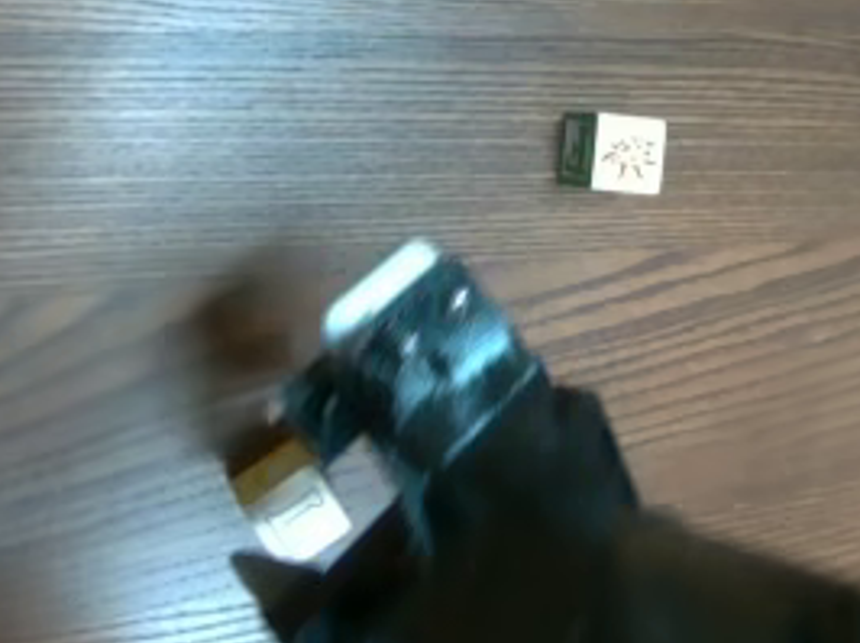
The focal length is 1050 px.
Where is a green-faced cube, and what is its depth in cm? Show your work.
Position in the image: (615, 143)
Edges: (560, 153), (664, 153)
Span in the image = 664 − 560 = 104 px
True span ≈ 4.1 cm
Depth = focal length × true span / span in the image = 1050 × 4.1 / 104 = 41.4 cm
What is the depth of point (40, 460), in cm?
36.5
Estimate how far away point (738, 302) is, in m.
0.469
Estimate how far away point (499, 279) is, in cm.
42.4
